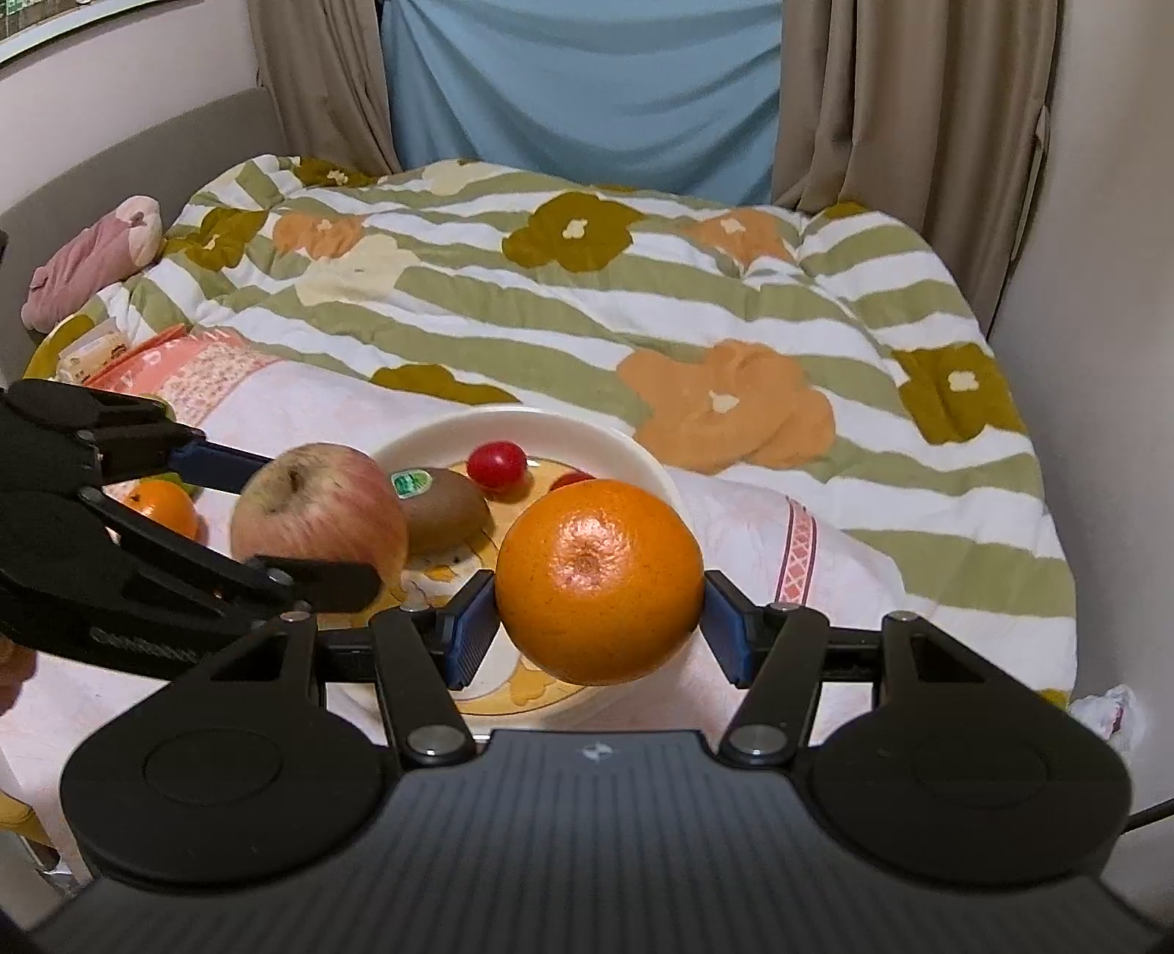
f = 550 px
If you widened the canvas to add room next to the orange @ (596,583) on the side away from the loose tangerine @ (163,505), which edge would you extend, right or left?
right

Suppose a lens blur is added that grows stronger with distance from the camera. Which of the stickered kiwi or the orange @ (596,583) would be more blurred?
the stickered kiwi

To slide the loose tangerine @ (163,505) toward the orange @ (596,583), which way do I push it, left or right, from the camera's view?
right

